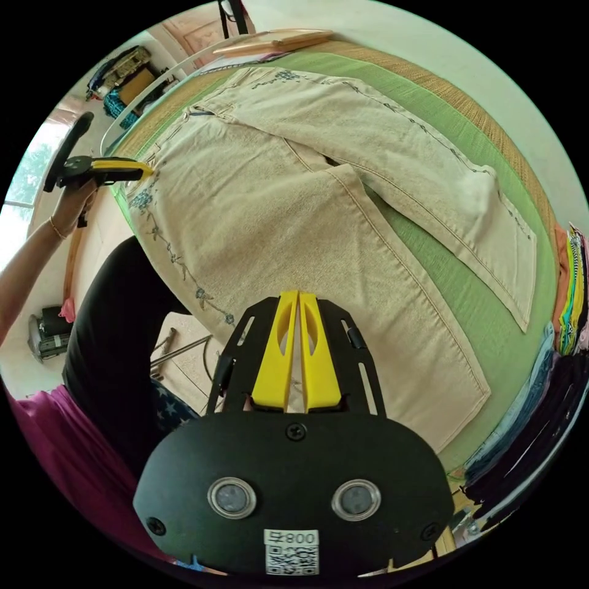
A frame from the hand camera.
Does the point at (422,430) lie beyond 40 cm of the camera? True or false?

false

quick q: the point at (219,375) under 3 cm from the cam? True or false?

false

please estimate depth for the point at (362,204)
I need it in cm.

~16.0 cm

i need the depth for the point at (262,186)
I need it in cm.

~17.2 cm

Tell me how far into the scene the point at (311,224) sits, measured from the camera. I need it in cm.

~16.7 cm

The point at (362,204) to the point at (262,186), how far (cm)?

~11.3 cm

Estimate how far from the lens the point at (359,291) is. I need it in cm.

~17.1 cm

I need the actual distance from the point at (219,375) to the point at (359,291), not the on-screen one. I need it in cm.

~14.9 cm

